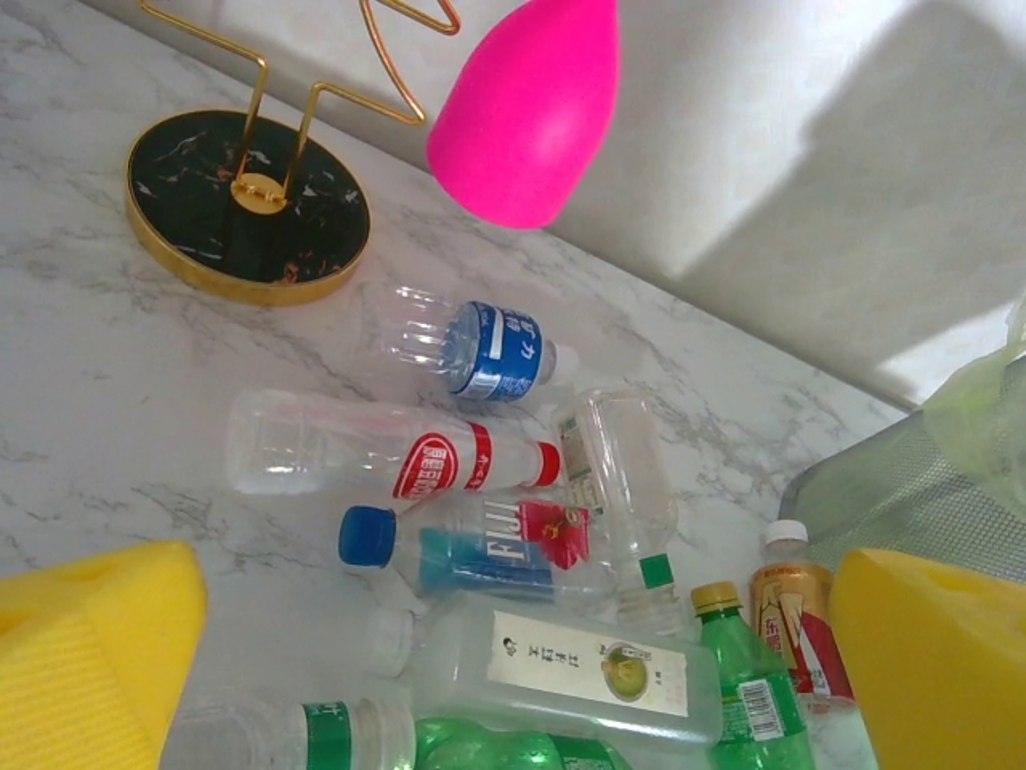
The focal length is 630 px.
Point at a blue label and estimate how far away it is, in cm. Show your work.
Location: (507, 361)
Endpoints: (492, 399), (510, 310)
Size in the image = √((510 - 492)² + (399 - 310)²) = 91 px
Physical size ≈ 6.0 cm
Depth = focal length × physical size / size in the image = 630 × 6.0 / 91 = 41.5 cm
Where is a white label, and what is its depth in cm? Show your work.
Location: (542, 656)
Endpoints: (584, 697), (596, 634)
Size in the image = √((596 - 584)² + (697 - 634)²) = 64 px
Physical size ≈ 3.1 cm
Depth = focal length × physical size / size in the image = 630 × 3.1 / 64 = 30.5 cm
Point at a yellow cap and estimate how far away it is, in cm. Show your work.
Location: (710, 597)
Endpoints: (693, 601), (735, 592)
Size in the image = √((735 - 693)² + (601 - 592)²) = 43 px
Physical size ≈ 2.9 cm
Depth = focal length × physical size / size in the image = 630 × 2.9 / 43 = 42.5 cm
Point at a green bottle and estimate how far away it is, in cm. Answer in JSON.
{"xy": [451, 745], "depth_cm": 29.0}
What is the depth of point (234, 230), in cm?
39.5
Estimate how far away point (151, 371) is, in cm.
34.8
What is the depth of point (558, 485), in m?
0.439
